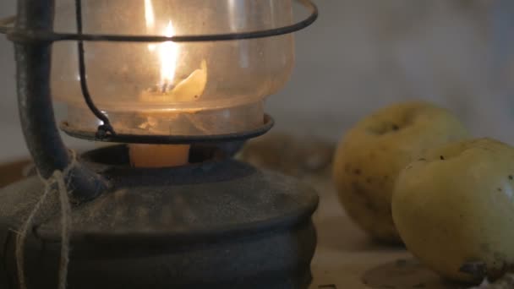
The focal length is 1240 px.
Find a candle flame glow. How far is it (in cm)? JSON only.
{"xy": [168, 57], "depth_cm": 48.9}
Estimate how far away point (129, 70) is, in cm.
48.9
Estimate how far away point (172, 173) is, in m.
0.481
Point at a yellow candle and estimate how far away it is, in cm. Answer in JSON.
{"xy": [158, 155], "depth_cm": 50.1}
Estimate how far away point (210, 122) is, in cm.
49.2
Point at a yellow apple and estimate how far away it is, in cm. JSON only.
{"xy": [387, 159], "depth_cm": 57.2}
